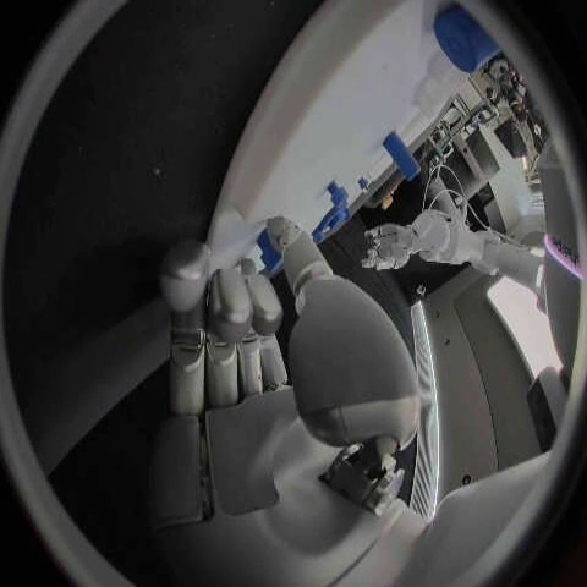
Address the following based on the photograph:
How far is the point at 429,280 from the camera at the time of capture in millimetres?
2384

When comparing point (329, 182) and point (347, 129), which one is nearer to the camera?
point (347, 129)

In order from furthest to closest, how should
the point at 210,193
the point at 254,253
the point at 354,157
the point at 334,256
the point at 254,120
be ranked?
1. the point at 334,256
2. the point at 254,253
3. the point at 354,157
4. the point at 210,193
5. the point at 254,120

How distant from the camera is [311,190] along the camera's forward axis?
105mm

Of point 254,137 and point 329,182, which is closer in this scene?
point 254,137

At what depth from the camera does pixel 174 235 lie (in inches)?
2.71

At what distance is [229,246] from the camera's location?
4.34 inches

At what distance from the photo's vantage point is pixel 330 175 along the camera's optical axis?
0.345 ft

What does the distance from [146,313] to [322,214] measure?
226mm

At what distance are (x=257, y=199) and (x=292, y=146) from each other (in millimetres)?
24

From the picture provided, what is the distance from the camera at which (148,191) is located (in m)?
0.041

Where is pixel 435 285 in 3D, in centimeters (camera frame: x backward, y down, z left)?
(-233.3, -11.3, -274.2)

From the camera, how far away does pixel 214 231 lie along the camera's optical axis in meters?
0.084

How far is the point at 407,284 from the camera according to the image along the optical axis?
2.653 m

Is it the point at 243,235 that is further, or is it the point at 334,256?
the point at 334,256

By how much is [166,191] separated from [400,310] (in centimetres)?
255.7

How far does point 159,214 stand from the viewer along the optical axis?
5.3 centimetres

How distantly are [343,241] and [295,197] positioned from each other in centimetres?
165.8

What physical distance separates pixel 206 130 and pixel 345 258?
1.561 metres

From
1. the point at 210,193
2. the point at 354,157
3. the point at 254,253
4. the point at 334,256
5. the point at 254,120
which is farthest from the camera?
the point at 334,256

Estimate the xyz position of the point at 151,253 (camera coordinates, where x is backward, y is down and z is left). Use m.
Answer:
(-0.063, -0.015, 0.067)

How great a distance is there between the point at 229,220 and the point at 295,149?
0.161 feet

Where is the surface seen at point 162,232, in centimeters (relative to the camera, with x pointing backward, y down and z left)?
(-6.1, -2.2, 5.8)
